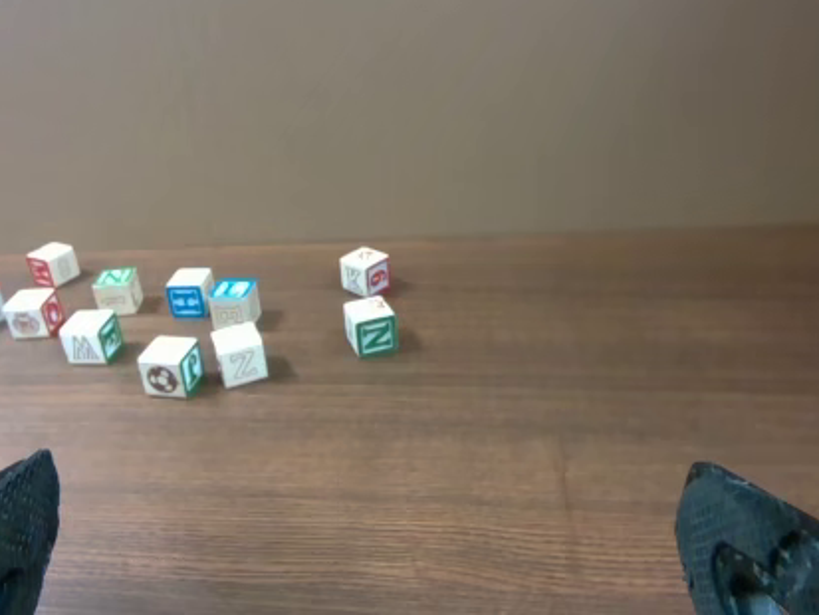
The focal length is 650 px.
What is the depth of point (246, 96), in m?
0.59
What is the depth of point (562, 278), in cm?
53.9
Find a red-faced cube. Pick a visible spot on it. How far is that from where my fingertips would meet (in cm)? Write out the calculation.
Where the fingertips would meet: pixel (367, 492), depth ~ 9.5 cm
Red-faced cube: pixel (363, 266), depth ~ 52.2 cm
Forward = object depth - fingertip depth = 52.2 - 9.5 = 42.7 cm
Right of the fingertips ~ -0.4 cm
Down from the fingertips ~ -2.6 cm
Straight-line distance = sqrt(forward**2 + right**2 + down**2) = sqrt(42.7**2 + (-0.4)**2 + (-2.6)**2) = 42.8 cm
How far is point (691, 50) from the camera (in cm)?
54.2
